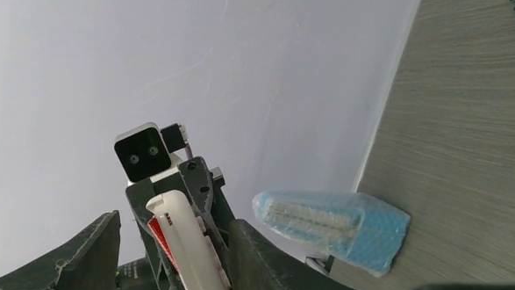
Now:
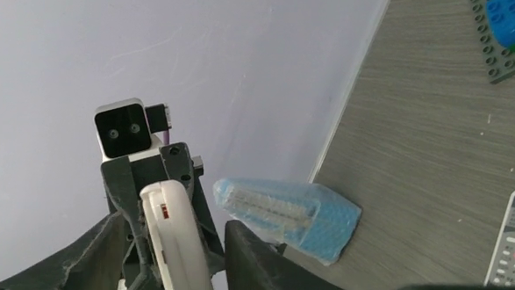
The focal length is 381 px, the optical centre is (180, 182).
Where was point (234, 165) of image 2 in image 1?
[273, 180]
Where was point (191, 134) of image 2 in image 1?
[228, 151]
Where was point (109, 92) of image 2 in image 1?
[146, 118]
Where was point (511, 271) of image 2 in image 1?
out of view
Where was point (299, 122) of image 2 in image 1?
[337, 133]
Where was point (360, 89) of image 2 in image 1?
[397, 93]
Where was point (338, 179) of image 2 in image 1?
[382, 187]
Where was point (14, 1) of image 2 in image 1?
[56, 42]
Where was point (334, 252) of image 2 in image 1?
[385, 262]
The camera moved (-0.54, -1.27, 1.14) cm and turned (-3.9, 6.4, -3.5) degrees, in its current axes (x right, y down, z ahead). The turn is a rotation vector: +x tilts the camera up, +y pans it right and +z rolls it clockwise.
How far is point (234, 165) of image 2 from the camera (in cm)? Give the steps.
Match in image 1: (273, 180)
Lens distortion: small
Without the rotation = (273, 180) rotated by (3.9, -6.4, 3.5) degrees = (230, 159)
Parallax in y = 159 - 165 = -6 px, too small to triangulate
Estimated depth ≈ 73.4 cm
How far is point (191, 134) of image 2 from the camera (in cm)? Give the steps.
Match in image 1: (228, 151)
Lens distortion: small
Without the rotation = (228, 151) rotated by (3.9, -6.4, 3.5) degrees = (188, 127)
Parallax in y = 127 - 134 = -7 px, too small to triangulate
Estimated depth ≈ 69.2 cm
